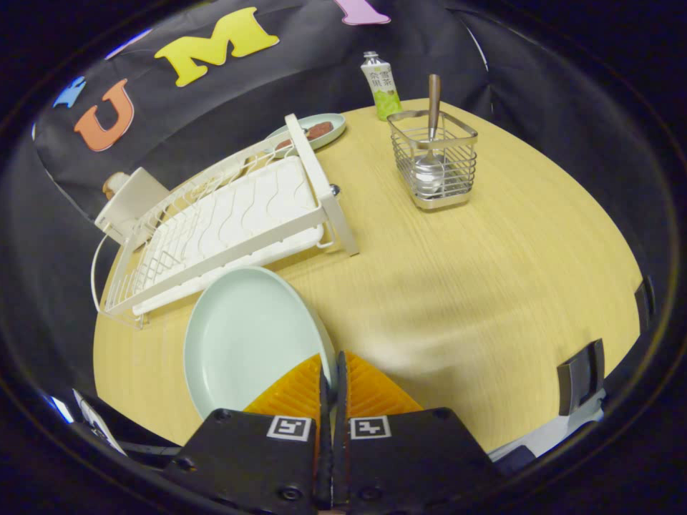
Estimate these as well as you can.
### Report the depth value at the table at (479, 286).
0.184 m

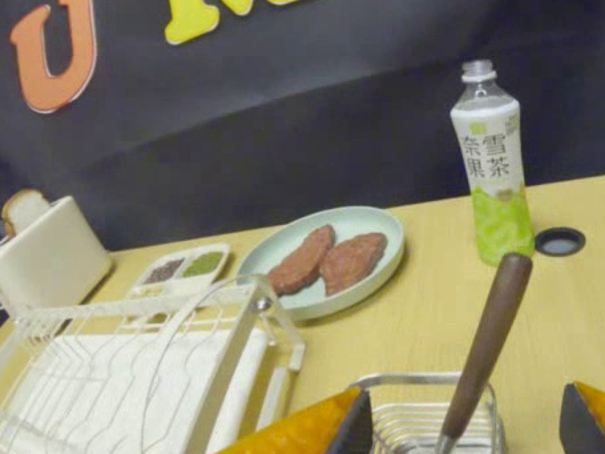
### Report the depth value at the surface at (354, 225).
0.545 m

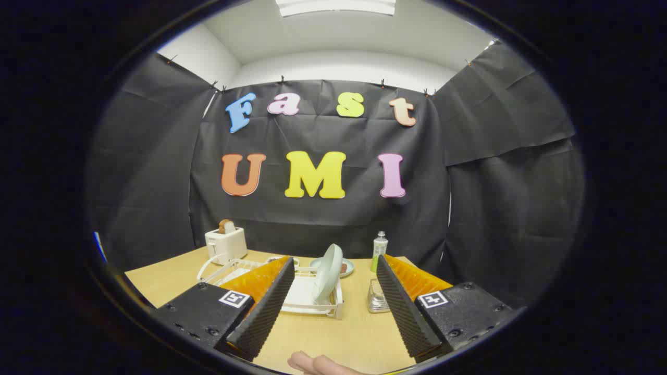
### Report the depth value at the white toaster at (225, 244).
0.547 m

